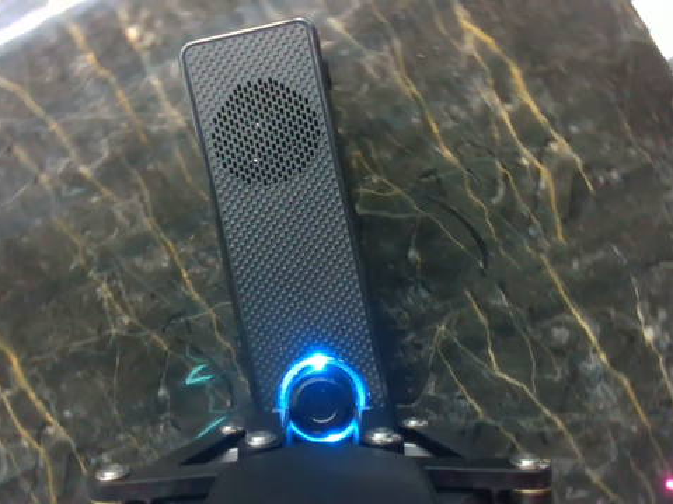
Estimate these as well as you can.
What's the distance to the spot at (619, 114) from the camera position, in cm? Close to 31.1 centimeters.
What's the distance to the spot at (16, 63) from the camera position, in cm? Close to 32.1 centimeters.
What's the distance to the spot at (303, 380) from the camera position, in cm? Close to 22.7 centimeters.
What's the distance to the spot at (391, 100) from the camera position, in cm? Close to 31.4 centimeters.
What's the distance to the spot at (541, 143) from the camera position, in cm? Close to 31.2 centimeters.
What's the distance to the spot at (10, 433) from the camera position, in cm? Close to 32.9 centimeters.
